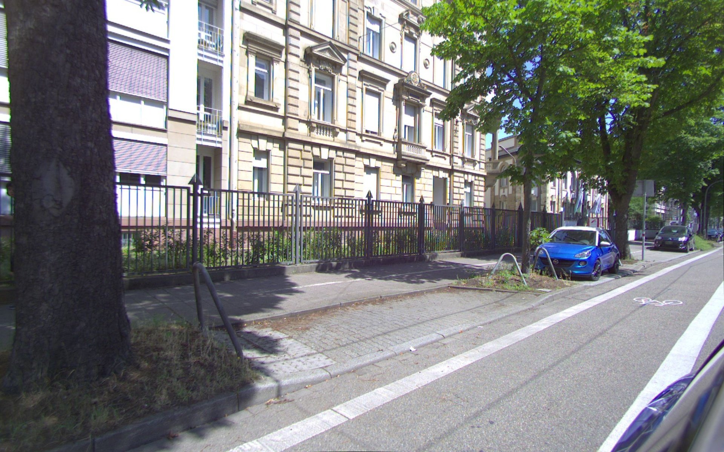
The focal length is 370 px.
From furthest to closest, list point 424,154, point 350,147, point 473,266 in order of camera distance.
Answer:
point 424,154
point 350,147
point 473,266

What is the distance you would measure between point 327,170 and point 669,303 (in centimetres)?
1365

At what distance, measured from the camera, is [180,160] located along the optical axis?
43.1 feet

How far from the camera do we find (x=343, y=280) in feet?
28.1

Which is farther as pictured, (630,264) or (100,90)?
(630,264)

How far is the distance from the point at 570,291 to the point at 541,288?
0.75 meters

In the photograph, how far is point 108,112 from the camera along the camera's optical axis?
10.1 feet

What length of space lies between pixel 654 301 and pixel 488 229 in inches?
346

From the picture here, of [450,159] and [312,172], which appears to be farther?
[450,159]

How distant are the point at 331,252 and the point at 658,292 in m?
7.99

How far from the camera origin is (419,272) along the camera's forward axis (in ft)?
33.3

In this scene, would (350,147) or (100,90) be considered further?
(350,147)

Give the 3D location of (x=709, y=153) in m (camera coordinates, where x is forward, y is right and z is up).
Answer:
(27.21, 25.60, 4.81)

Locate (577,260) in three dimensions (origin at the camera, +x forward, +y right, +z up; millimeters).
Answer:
(10371, 6106, -1045)

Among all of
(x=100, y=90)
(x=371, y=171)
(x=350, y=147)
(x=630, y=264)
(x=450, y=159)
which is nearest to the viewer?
(x=100, y=90)

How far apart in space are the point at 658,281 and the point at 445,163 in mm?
14691

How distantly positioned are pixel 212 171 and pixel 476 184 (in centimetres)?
1807

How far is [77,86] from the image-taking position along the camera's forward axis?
2862mm

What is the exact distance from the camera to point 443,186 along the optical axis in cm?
2453

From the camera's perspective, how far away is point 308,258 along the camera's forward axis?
12035mm

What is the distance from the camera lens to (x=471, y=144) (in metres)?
26.1

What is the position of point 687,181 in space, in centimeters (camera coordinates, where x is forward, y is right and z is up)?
(2686, 2368, 275)

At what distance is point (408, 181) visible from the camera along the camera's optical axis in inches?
859
